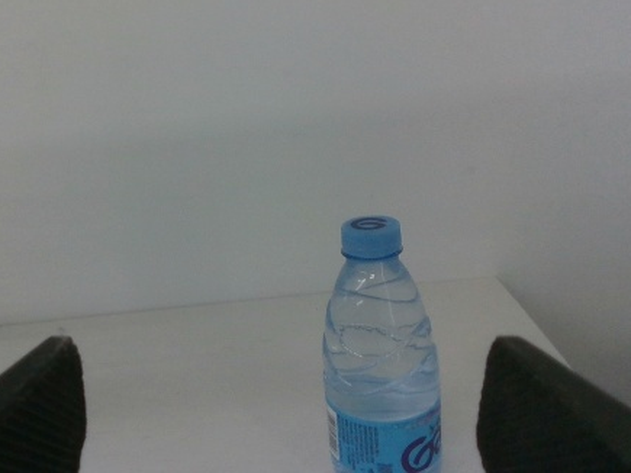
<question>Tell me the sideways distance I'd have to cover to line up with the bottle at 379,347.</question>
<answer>6.5 cm right</answer>
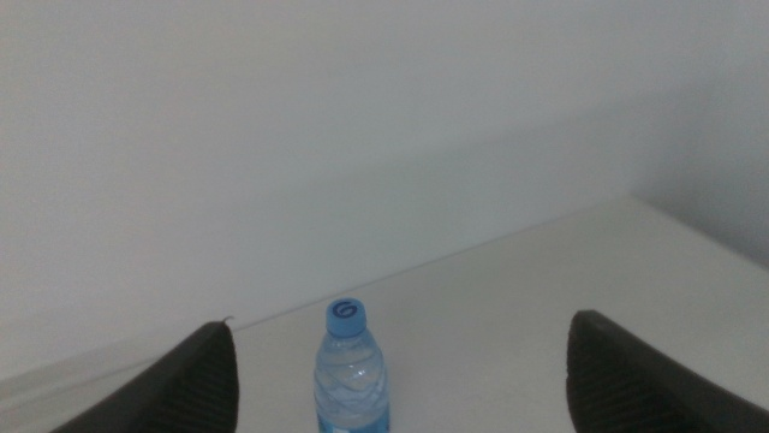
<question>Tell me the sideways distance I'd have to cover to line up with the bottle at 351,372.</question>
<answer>3.1 cm left</answer>
